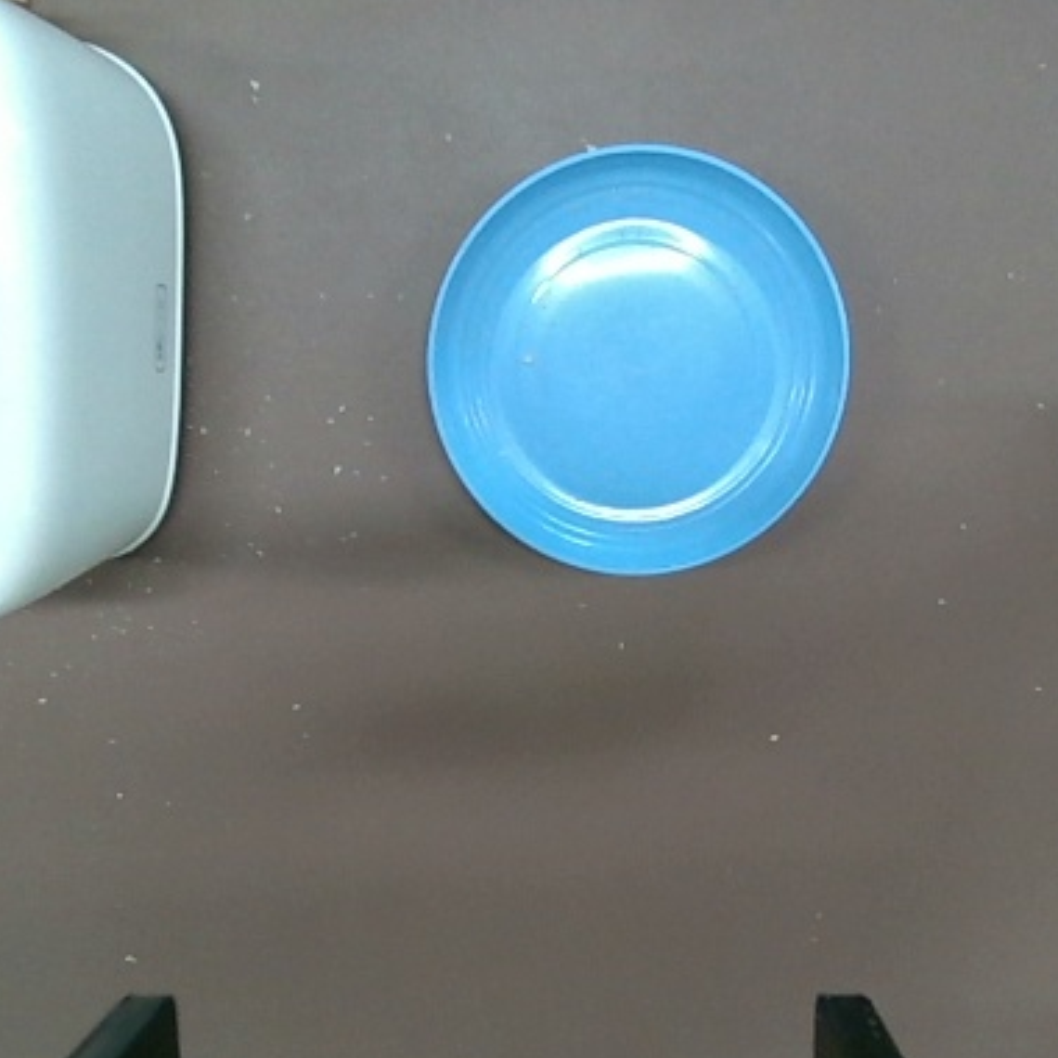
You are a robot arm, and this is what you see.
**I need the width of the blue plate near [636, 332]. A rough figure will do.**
20 centimetres.

